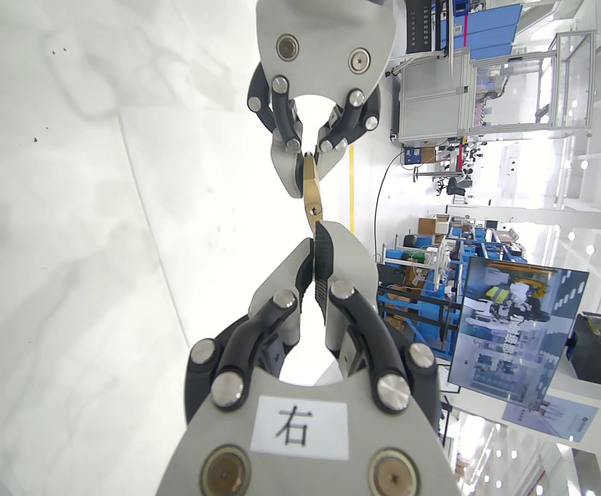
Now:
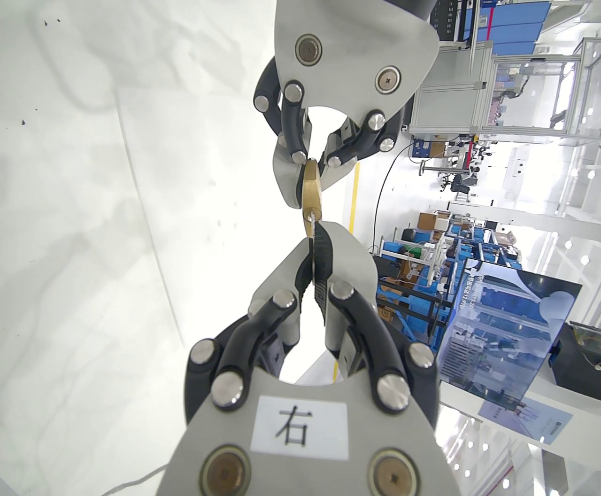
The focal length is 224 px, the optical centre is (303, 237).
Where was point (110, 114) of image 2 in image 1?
[114, 135]
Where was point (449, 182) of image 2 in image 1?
[444, 186]
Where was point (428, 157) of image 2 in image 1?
[420, 163]
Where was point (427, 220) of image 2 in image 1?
[426, 225]
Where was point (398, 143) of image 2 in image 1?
[389, 152]
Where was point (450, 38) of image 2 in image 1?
[428, 49]
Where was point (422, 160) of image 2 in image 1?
[415, 167]
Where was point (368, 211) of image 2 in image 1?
[367, 221]
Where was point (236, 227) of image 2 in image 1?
[235, 233]
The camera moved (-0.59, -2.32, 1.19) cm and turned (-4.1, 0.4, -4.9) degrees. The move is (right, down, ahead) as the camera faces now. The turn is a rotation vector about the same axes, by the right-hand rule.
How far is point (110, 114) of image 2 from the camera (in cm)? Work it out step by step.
Same point in image 1: (114, 135)
Lens distortion: too large to triangulate
Depth by eye ≈ 17.7 cm
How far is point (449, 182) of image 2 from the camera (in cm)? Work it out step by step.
Same point in image 1: (444, 186)
Lens distortion: small
Corrected for the turn = (444, 186) rotated by (4.1, -0.4, 4.9) degrees = (449, 182)
Shift in x = 449 − 449 = 0 px, too small to triangulate
Depth by eye ≈ 627.2 cm
